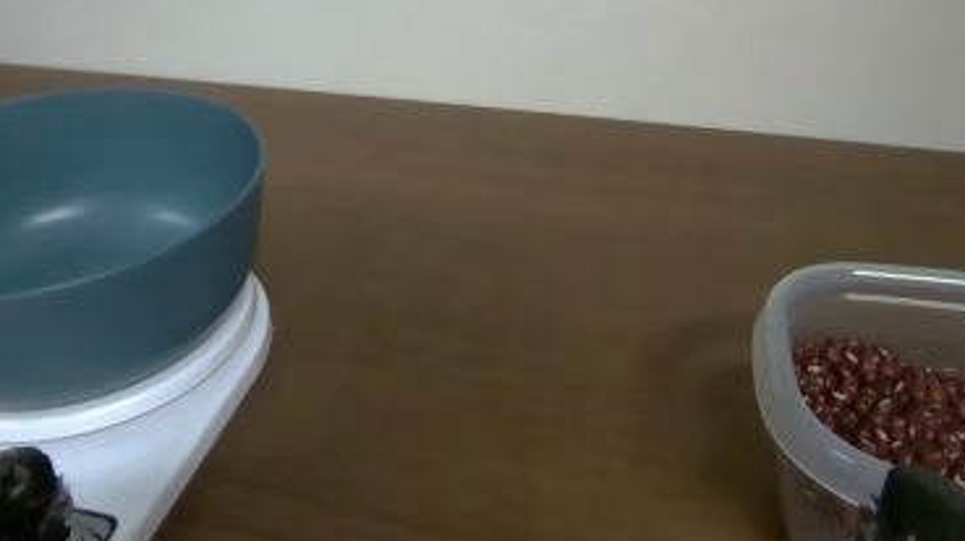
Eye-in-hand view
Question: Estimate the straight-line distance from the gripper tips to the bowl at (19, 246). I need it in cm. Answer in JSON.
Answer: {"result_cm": 36}

